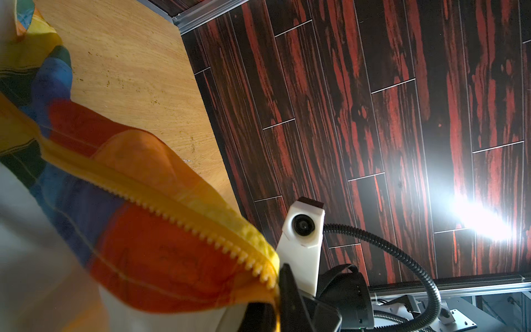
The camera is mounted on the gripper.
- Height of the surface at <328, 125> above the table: 34.6 cm
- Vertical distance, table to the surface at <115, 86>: 0.0 cm
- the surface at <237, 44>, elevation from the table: 14.2 cm
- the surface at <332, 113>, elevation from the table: 36.5 cm
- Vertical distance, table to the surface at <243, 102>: 10.8 cm
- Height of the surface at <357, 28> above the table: 47.1 cm
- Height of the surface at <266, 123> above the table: 16.2 cm
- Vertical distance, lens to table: 30.8 cm
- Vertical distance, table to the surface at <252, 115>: 12.3 cm
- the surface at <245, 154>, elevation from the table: 6.0 cm
